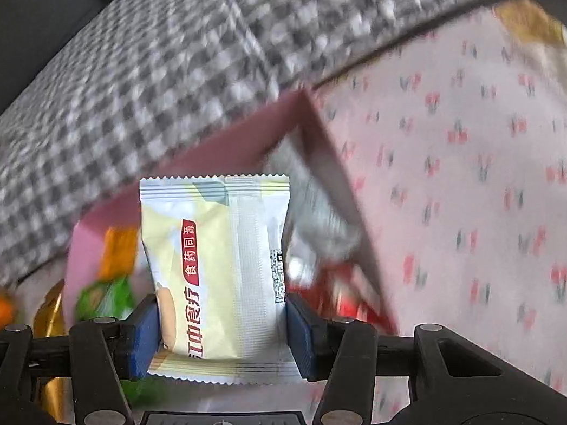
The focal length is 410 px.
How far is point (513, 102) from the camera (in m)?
0.217
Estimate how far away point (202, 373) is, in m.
0.124
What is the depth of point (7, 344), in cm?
7.8
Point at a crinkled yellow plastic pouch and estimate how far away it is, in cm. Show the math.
Location: (210, 232)
Opposite edges: (214, 178), (219, 359)
Apparent span = sqrt((219 - 214)^2 + (359 - 178)^2) = 181 px
Real span: about 6.3 cm
Depth = focal length * real span / apparent span = 410 * 6.3 / 181 = 14.3 cm
